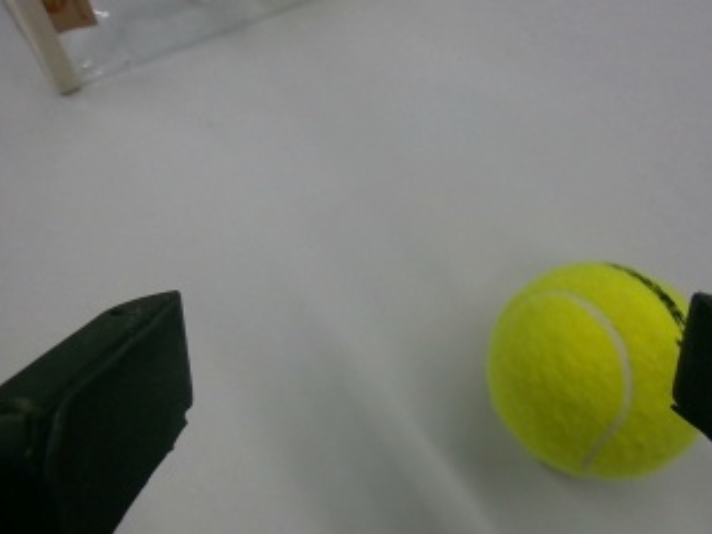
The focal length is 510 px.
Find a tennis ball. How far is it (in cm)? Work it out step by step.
Location: (590, 326)
Endpoints: (581, 265), (596, 476)
Apparent size = √((596 - 581)² + (476 - 265)²) = 212 px
Real size ≈ 6.0 cm
Depth = focal length · real size / apparent size = 510 · 6.0 / 212 = 14.4 cm
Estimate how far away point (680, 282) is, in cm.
21.3
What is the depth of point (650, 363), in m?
0.129
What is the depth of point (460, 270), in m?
0.211
